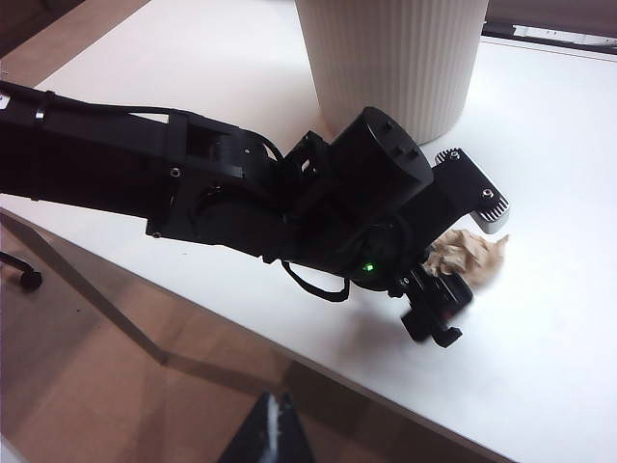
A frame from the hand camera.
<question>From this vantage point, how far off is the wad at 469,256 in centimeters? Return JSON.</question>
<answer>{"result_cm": 41.6}</answer>
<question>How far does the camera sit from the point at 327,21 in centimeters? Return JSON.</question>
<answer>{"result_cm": 42.4}</answer>
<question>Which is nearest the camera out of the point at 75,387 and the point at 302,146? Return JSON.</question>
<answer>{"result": "point at 302,146"}</answer>
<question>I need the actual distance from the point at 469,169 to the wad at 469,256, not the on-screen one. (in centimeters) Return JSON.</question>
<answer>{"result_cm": 12.0}</answer>
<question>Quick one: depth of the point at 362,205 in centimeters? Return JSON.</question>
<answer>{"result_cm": 25.2}</answer>
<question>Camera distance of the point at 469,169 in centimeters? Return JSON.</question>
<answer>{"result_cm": 32.4}</answer>
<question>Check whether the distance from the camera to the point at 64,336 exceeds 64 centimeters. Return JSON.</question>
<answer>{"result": true}</answer>
